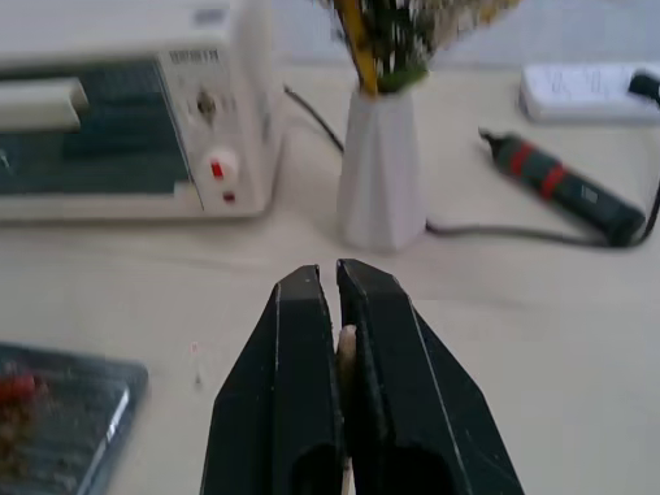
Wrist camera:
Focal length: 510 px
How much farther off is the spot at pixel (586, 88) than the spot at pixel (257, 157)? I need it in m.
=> 0.144 metres.
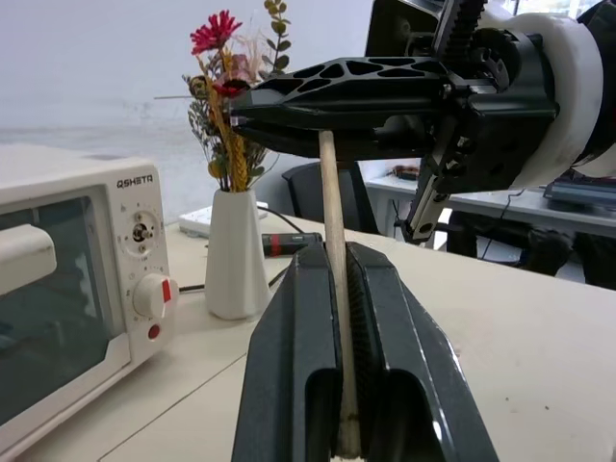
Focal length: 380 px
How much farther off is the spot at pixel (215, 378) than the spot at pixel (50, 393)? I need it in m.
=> 0.114 metres.
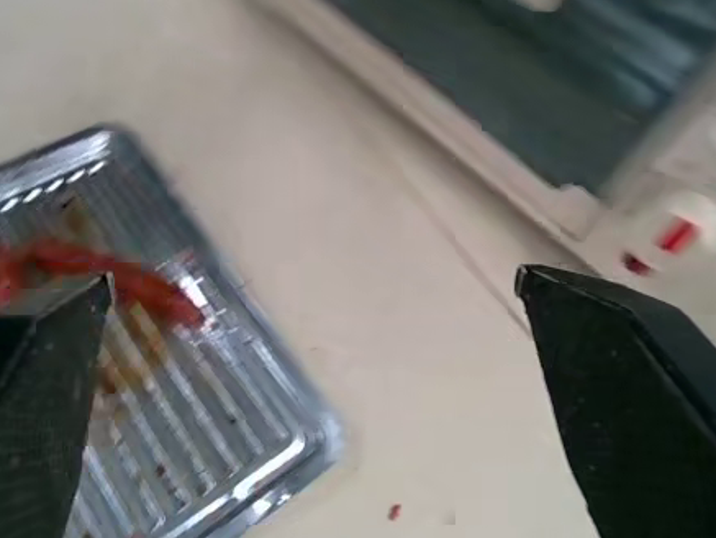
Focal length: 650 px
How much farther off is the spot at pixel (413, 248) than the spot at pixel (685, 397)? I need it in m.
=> 0.284 metres.
